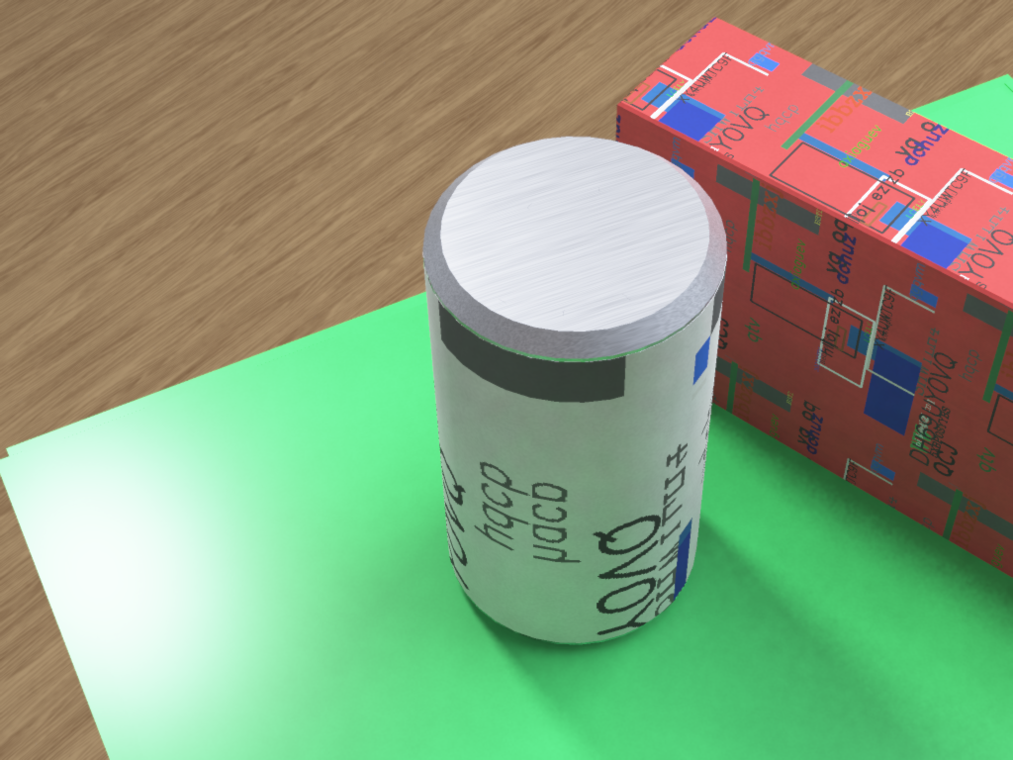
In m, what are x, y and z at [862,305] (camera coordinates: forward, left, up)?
(0.443, -0.087, 0.018)

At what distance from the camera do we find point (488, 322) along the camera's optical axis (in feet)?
1.232

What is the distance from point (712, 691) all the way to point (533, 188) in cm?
14.2

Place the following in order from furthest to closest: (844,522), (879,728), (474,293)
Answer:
(844,522) → (879,728) → (474,293)

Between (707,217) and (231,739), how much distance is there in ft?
0.583

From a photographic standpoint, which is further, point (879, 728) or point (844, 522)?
point (844, 522)

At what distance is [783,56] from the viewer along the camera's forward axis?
46.4 centimetres

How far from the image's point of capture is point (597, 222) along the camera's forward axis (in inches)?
15.37

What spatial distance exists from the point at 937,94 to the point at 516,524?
85.11 inches

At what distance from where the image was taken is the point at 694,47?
1.534 ft

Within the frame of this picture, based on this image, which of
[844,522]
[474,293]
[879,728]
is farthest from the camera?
[844,522]

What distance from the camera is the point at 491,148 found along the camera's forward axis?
2.414 m

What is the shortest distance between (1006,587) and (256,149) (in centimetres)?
203.8

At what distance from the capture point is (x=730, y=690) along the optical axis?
45.5 centimetres

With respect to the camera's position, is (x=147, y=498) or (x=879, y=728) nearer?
(x=879, y=728)

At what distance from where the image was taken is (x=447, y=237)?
15.31 inches

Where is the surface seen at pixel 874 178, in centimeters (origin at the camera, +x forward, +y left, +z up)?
(43.6, -8.9, 4.9)

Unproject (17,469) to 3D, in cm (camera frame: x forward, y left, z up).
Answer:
(50.4, 13.7, -2.5)

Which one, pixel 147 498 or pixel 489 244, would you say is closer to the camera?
pixel 489 244

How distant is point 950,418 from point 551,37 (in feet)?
7.099

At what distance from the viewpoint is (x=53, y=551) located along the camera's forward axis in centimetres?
48.6

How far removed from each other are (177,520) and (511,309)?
0.516ft

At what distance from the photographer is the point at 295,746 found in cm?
44.8
